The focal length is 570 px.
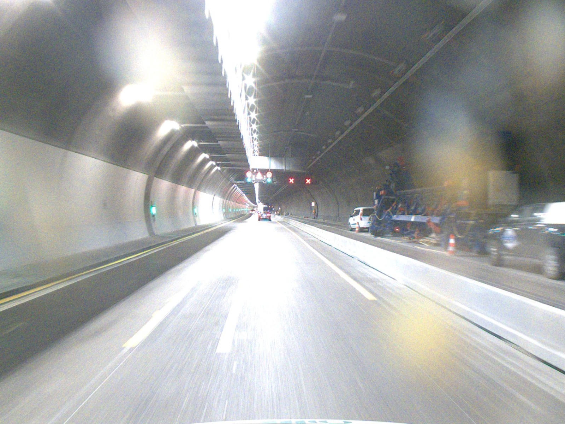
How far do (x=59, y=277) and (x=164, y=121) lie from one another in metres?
13.8

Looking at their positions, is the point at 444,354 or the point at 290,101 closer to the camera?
the point at 444,354

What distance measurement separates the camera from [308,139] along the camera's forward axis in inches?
2107

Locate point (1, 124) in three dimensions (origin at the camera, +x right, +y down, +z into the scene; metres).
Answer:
(-6.14, -1.81, 12.39)

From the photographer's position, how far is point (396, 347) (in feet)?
21.4

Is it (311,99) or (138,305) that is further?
(311,99)

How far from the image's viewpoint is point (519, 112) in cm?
2079

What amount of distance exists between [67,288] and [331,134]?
124 ft

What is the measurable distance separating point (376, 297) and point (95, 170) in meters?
12.9

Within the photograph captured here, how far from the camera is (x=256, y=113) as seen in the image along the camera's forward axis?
125 feet

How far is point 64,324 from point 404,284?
721 cm

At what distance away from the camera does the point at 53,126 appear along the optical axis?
15146 millimetres

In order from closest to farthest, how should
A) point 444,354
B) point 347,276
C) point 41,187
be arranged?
point 444,354 < point 347,276 < point 41,187

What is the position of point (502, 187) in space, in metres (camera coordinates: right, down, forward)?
(8.21, -0.89, 21.35)

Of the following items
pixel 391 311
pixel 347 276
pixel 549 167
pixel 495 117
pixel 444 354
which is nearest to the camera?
pixel 444 354

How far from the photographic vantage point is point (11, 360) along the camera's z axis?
5.78 m

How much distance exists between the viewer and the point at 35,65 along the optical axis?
1244 cm

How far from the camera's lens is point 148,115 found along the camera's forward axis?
73.9ft

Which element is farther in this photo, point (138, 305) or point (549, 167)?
point (549, 167)

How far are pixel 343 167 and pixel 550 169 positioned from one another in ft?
127

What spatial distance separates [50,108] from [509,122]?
1653 cm

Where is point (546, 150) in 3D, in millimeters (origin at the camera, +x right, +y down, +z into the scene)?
(9615, -2135, 20848)

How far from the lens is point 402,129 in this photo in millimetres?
33462
